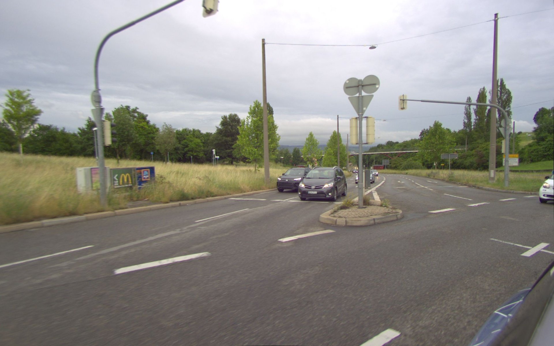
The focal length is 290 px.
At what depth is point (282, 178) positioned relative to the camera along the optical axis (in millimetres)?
19161

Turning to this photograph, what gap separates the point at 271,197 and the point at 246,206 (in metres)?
3.81

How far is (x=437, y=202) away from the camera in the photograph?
1204cm

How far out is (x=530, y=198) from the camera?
13.3m

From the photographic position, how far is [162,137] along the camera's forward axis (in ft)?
142

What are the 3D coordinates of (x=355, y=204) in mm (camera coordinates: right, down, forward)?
(2948, 1186, 10244)

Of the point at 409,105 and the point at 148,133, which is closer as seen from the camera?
the point at 409,105

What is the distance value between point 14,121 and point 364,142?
2719cm

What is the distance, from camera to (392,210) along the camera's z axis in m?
8.75

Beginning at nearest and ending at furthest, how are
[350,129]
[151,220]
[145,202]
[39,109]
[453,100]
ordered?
[151,220], [350,129], [145,202], [453,100], [39,109]

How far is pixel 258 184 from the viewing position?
19925 mm

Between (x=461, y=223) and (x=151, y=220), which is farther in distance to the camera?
(x=151, y=220)

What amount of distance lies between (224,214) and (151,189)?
5482 mm

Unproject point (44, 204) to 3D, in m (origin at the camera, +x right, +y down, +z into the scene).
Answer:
(-6.80, 1.01, 8.50)

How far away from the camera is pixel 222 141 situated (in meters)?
77.9

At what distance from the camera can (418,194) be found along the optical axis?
1510 cm

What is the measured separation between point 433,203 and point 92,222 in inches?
467

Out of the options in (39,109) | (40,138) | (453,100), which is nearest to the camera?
(453,100)

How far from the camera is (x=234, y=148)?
6863 cm

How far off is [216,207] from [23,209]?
229 inches

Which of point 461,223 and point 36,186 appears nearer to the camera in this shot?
point 461,223

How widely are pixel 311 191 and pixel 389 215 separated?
5.31 m

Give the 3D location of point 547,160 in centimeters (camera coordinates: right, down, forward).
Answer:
(5638, -190, 5885)
